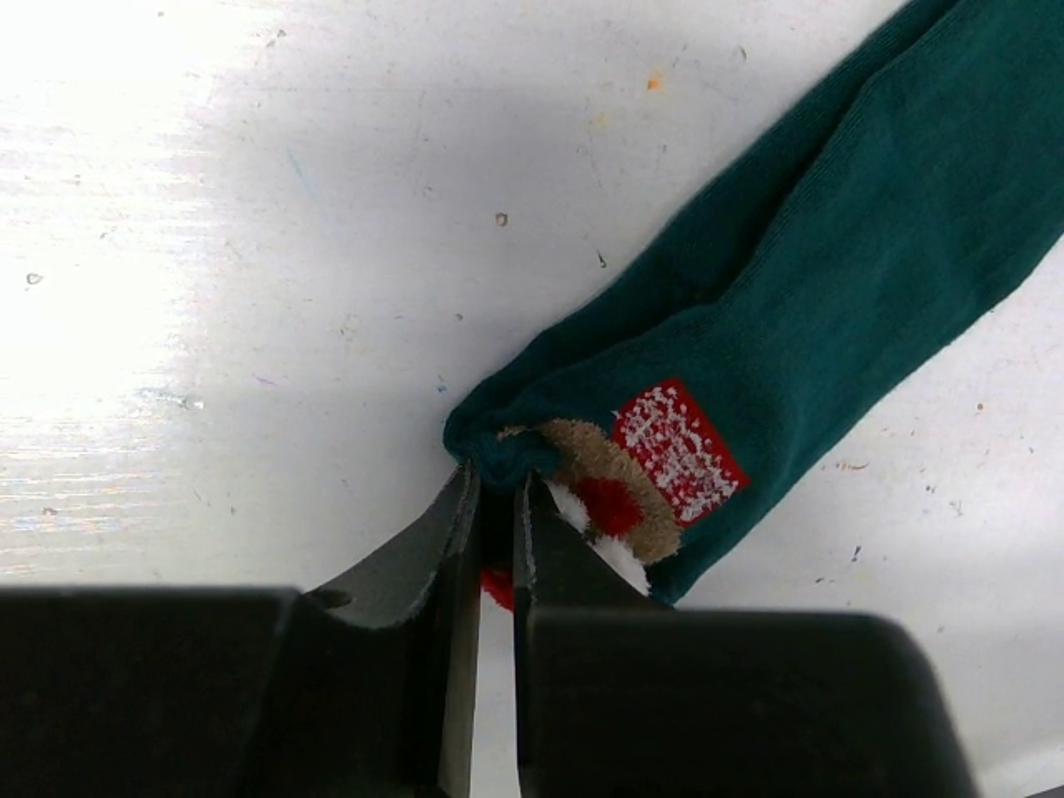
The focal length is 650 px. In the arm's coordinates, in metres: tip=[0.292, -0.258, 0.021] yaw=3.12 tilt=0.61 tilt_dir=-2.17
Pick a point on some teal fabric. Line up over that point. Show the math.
Teal fabric: at (900, 200)
Where the gripper would land: (487, 456)
Offset right in the picture ≈ 0.104 m
Offset up in the picture ≈ 0.060 m
Picture right, in the arm's axes = (cos(yaw), sin(yaw)) = (cos(3.12), sin(3.12)) = (-1.000, 0.022)
Picture up, in the arm's axes = (-sin(yaw), cos(yaw)) = (-0.022, -1.000)
Move = offset right × picture right + offset up × picture up = 0.104 × (-1.000, 0.022) + 0.060 × (-0.022, -1.000) = (-0.105, -0.058) m
Goal = tip + move = (0.292, -0.258) + (-0.105, -0.058) = (0.187, -0.316) m
Length of the move = √((-0.105)² + (-0.058)²) = 0.120 m
Already lined up (within 0.02 m)? 0.120 ≥ 0.02, so no
